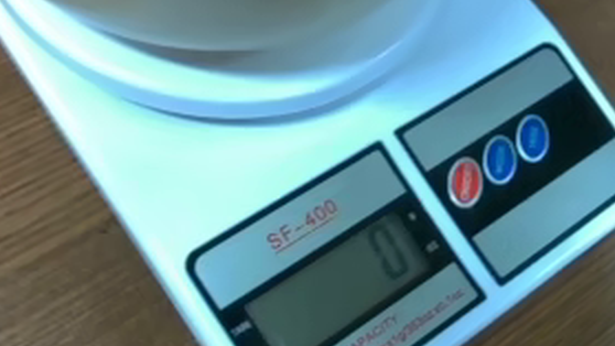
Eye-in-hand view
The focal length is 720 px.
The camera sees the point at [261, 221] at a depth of 0.197 m.
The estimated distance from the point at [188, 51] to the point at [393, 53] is 0.061 m.
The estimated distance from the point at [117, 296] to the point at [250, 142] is 0.059 m.
